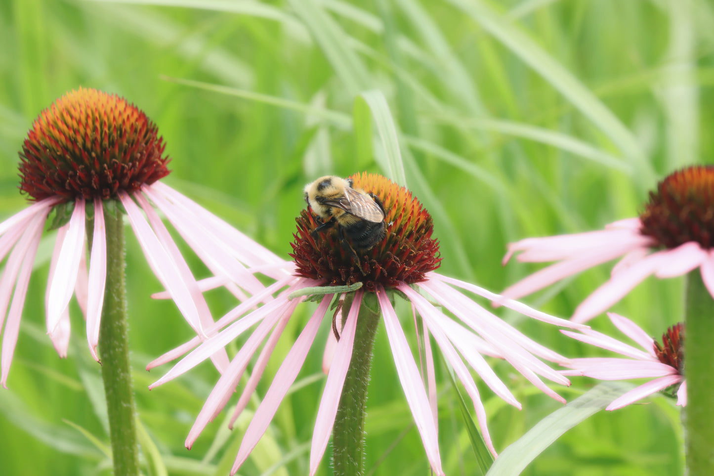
Which is nearer to us in this shot, the drooping pink petal at x=410, y=381 or the flower disc floret at x=91, y=148?
the drooping pink petal
Tell me the distance between the camera and the thick green stalk at x=116, y=353.
~19.2cm
Could you estimate how far the green flower stem at x=355, y=394 is from the camera?
~18.1cm
distance camera the bumblebee
~18.9cm
So how far away from us is the surface at x=44, y=139 in this picture?
~21.0cm
Give me the range from the camera to the surface at x=706, y=406.
~16.5cm
